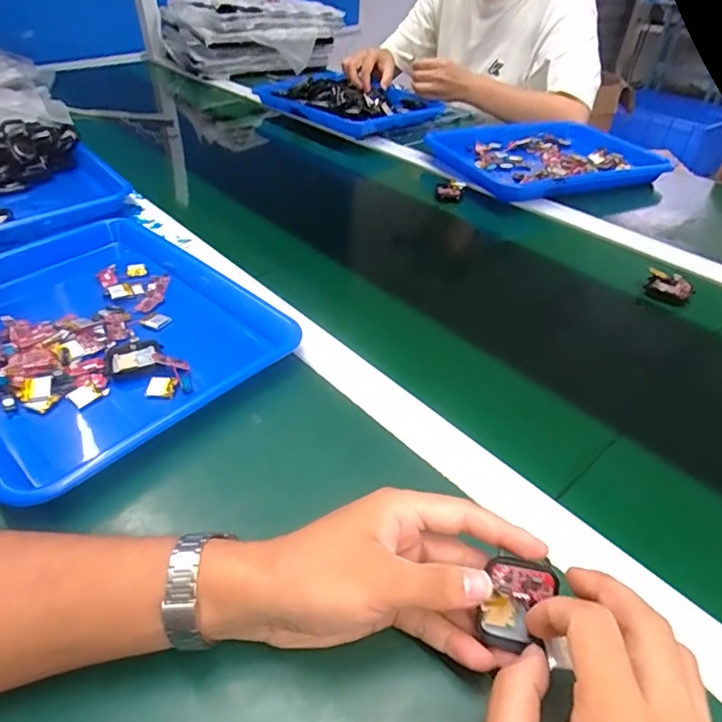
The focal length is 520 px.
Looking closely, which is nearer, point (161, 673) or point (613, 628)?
point (613, 628)

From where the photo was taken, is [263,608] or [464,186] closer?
[263,608]

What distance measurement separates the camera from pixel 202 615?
248mm

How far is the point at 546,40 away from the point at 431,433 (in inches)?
35.07

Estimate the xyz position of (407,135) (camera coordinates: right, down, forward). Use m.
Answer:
(0.082, -0.397, 0.908)

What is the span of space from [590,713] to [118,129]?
1103mm

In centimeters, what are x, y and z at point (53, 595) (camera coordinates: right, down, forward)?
(-14.5, 11.0, 24.2)

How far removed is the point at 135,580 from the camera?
0.25m

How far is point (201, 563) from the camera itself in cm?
25.2

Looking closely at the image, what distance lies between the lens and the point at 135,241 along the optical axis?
1.878 feet

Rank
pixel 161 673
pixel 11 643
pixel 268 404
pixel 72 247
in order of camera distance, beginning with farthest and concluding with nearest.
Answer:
pixel 72 247 → pixel 268 404 → pixel 161 673 → pixel 11 643

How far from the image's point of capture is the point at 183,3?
3.738ft

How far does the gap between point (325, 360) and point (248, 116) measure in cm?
93.4

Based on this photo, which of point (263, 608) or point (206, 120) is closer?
point (263, 608)

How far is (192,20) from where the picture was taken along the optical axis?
3.673ft

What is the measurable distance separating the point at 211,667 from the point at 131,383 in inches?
9.31

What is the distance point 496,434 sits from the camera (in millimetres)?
472

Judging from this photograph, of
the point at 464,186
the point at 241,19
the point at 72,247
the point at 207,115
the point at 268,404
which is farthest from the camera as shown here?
the point at 207,115

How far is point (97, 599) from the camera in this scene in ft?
0.80

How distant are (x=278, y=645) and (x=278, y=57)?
4.029ft

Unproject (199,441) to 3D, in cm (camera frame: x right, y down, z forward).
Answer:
(-12.2, 6.1, 38.8)

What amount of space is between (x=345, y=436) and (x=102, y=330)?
243 millimetres

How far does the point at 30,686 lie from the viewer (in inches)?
10.04
